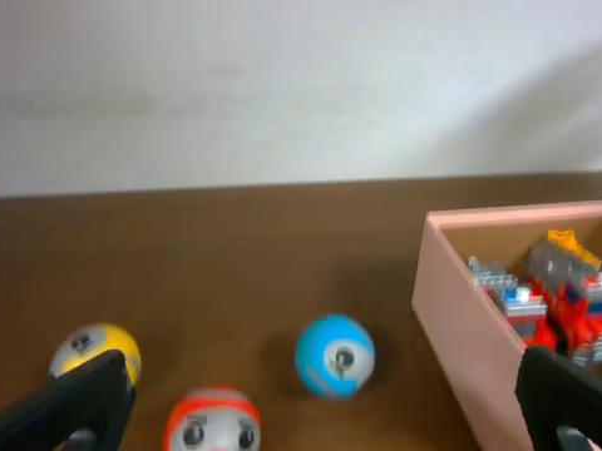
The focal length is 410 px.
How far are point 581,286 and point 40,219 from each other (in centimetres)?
61.7

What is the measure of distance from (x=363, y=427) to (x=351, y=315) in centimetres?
11.6

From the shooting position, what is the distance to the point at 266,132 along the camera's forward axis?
592mm

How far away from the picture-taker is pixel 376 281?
428mm

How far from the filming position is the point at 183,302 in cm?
40.9

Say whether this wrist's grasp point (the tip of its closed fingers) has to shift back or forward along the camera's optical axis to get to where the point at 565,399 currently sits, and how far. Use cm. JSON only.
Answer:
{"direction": "back", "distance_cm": 2.1}

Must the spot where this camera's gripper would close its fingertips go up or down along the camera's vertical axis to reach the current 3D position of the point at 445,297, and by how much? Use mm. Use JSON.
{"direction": "down", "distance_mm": 23}

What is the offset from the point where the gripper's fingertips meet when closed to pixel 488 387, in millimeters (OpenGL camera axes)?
(114, -70, -156)

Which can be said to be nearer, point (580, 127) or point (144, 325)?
point (144, 325)

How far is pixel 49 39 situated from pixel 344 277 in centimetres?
46.3

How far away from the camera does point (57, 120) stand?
566mm

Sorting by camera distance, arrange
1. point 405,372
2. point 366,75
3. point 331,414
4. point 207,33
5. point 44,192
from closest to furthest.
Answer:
point 331,414 → point 405,372 → point 207,33 → point 366,75 → point 44,192

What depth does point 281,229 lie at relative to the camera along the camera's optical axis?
20.43 inches

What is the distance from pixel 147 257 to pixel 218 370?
7.64 inches

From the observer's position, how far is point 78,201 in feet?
1.963

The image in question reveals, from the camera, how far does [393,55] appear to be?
55.0cm

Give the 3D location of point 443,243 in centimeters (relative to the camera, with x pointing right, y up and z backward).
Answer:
(11.2, -1.4, -31.3)

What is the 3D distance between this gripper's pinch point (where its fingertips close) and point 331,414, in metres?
0.229

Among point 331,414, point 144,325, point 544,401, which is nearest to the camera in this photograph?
point 544,401

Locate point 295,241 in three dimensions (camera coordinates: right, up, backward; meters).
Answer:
(-0.006, -0.019, -0.495)

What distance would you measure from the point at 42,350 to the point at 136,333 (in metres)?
0.076

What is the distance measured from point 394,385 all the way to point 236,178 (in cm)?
40.3

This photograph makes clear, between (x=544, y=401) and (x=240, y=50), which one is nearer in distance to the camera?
(x=544, y=401)

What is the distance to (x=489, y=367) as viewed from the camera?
248 millimetres

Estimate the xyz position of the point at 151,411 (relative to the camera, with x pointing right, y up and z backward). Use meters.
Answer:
(-0.110, -0.137, -0.306)

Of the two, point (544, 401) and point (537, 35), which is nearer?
point (544, 401)

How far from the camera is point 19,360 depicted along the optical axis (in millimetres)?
353
